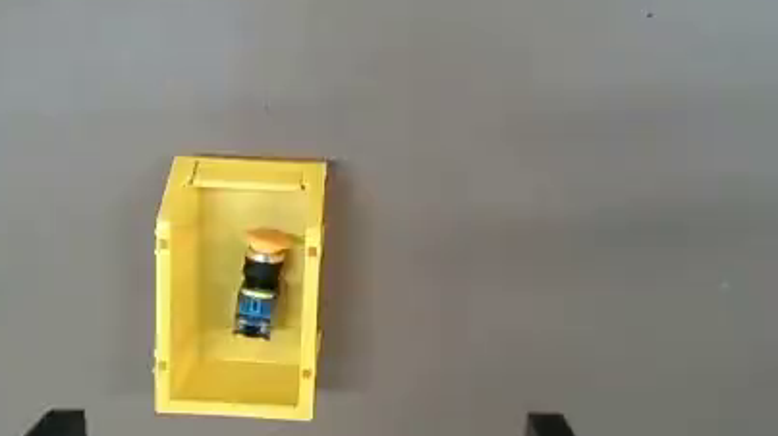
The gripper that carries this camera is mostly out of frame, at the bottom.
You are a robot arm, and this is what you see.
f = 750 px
distance from camera to the yellow box @ (176, 288)? (in mm) No need to be exact. 546
Robot, how far are your fingertips from the small bottle @ (259, 280)? (in mm) No need to be exact. 411
Looking at the image, how far left or right of the fingertips is the yellow box @ (176, 288)? (in mm) No need to be exact. Positive means right. -125
